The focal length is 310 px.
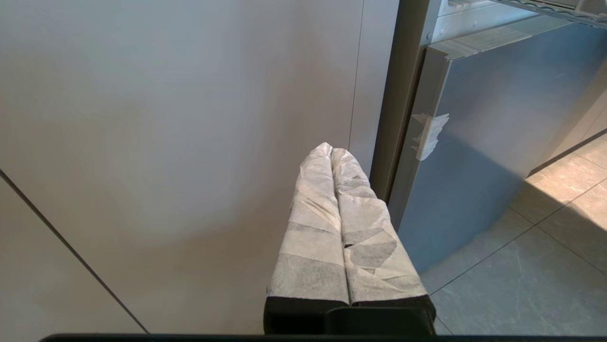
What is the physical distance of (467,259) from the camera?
109.3cm

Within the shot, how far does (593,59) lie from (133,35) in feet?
3.084

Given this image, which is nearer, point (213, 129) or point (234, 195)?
point (213, 129)

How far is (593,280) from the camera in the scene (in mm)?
1021

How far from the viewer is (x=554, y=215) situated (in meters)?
1.224

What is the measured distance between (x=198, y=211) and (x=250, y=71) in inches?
9.32

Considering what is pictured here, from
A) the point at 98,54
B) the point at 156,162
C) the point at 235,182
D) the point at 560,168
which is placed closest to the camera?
the point at 98,54

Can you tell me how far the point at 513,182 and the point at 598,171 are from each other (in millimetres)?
855

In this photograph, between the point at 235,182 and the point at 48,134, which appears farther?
the point at 235,182

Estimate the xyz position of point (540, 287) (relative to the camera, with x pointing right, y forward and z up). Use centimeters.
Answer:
(79.3, 101.1, -36.8)

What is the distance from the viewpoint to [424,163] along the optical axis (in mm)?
587

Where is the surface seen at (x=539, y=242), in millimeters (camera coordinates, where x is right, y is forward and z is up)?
(884, 1133, -246)

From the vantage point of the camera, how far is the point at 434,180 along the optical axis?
0.654m

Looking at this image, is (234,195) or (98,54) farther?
(234,195)

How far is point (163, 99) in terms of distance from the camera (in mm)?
368

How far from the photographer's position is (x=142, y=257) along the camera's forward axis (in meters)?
0.491

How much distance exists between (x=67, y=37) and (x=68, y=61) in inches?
0.94

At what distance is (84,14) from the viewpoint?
0.287 meters

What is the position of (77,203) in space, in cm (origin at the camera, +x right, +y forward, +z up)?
(-28.3, 38.8, -3.4)

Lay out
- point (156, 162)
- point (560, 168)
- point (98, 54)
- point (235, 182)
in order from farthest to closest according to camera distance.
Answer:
point (560, 168)
point (235, 182)
point (156, 162)
point (98, 54)

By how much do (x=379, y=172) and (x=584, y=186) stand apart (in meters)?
1.255

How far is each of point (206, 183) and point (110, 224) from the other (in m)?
0.140

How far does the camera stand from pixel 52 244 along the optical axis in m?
0.405
